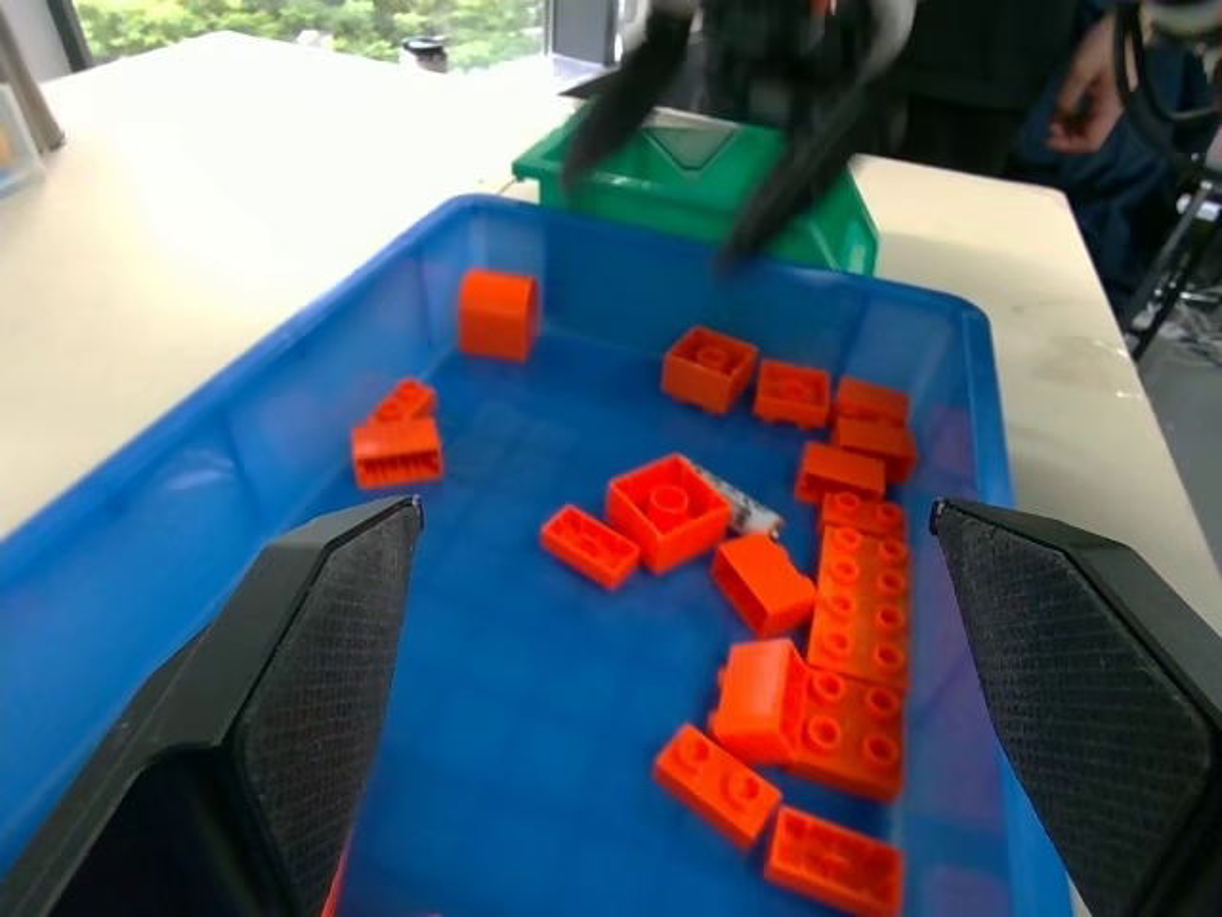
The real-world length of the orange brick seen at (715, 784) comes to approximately 3 centimetres.
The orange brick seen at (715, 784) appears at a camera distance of 19 centimetres.
